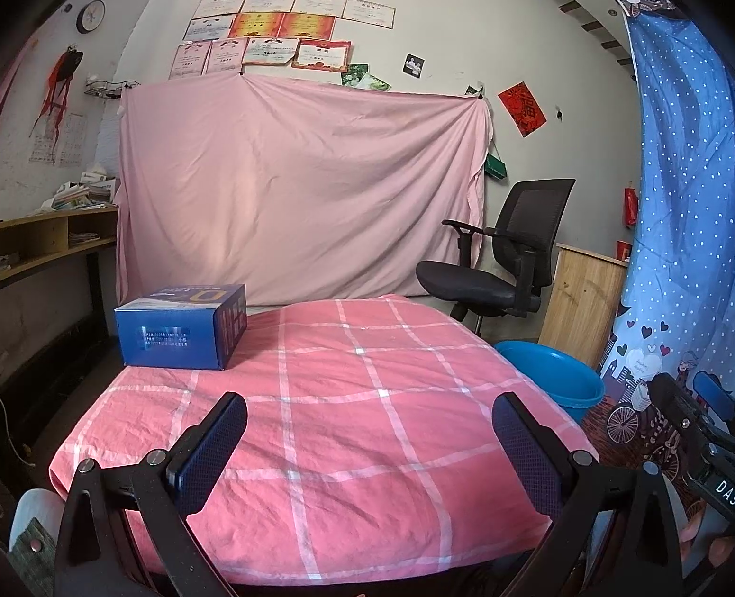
Checking: how far is point <121, 260> from my camera right now? -> Around 0.908 m
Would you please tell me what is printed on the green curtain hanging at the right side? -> The curtain at the right is actually blue, and it is printed with white dots, with hearts and a bicycle lower down.
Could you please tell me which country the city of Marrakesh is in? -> Marrakesh is in Morocco.
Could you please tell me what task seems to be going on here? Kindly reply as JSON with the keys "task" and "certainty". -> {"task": "possibly getting ready to handle the box on the covered surface with the grippers", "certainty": "low"}
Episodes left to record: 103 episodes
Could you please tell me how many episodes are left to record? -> 103 episodes
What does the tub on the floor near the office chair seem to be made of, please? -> Plastic, by the look of it.
Compared with the blue rectangular cardboard box at <183, 326>, is the light wooden cabinet at <583, 300> closer to the camera? -> No
